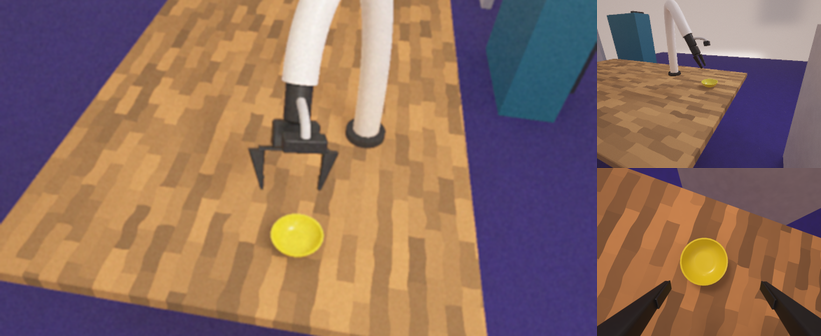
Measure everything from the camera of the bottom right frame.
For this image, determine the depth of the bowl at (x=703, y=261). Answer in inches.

Roughly 8.6 inches from the viewpoint.

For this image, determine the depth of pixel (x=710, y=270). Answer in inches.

Roughly 8.5 inches from the viewpoint.

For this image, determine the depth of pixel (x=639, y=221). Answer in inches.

Roughly 8.9 inches from the viewpoint.

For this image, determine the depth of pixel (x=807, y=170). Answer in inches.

Roughly 15.4 inches from the viewpoint.

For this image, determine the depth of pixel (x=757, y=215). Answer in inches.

Roughly 9.6 inches from the viewpoint.

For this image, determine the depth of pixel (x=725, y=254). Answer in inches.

Roughly 7.9 inches from the viewpoint.

